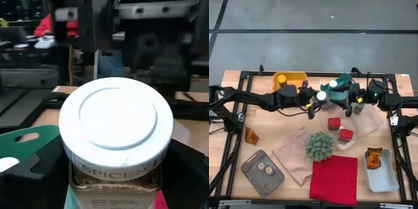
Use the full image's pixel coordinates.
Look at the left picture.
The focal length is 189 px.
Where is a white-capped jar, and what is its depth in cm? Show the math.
Pixel: (116, 136)
Endpoints: (63, 143), (169, 143)
Apparent size = 169 − 63 = 106 px
True size ≈ 3.8 cm
Depth = focal length × true size ÷ apparent size = 189 × 3.8 ÷ 106 = 6.8 cm
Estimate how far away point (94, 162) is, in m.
0.064
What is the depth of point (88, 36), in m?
0.164
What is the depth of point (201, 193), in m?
0.062
